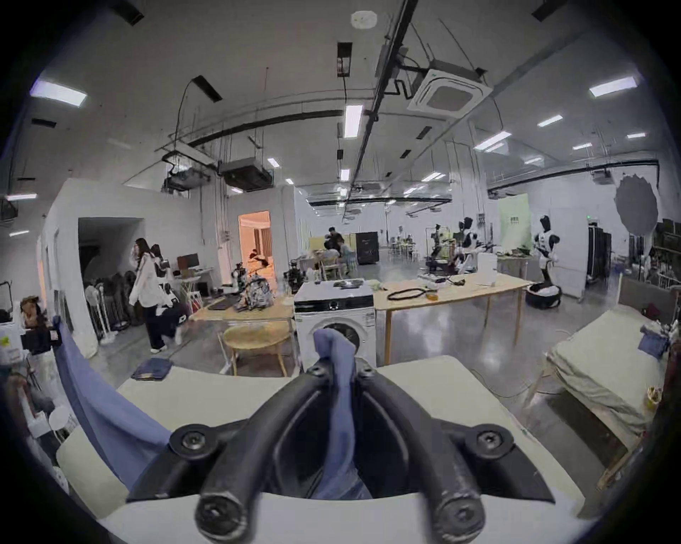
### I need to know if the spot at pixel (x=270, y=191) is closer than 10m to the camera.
yes

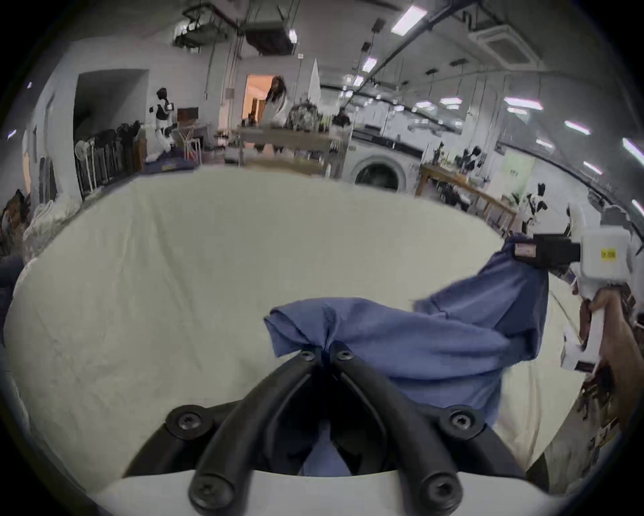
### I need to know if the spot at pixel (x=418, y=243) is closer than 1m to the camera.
yes

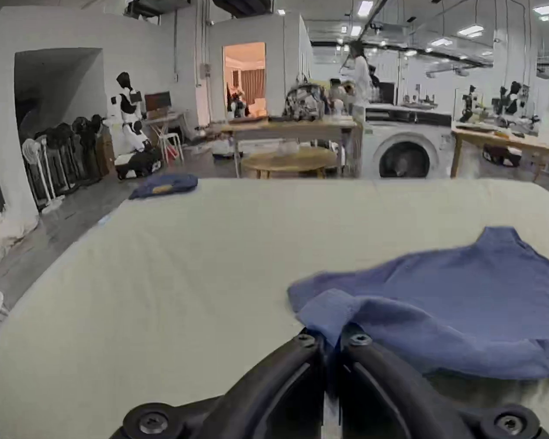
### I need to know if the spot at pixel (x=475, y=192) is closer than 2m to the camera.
yes

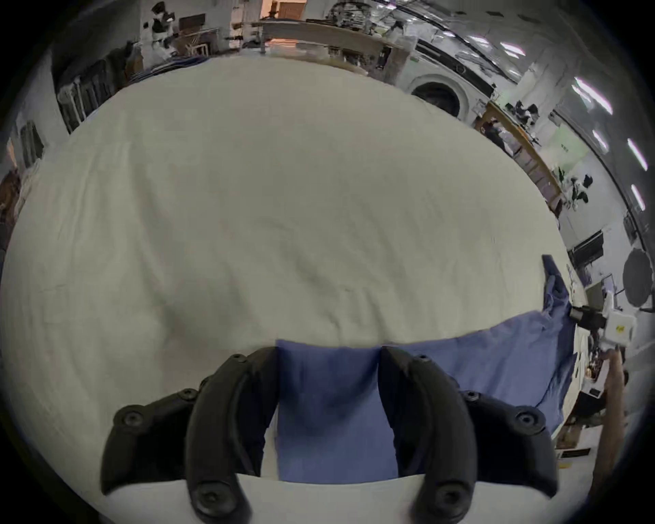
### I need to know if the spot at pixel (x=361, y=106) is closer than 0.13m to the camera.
no

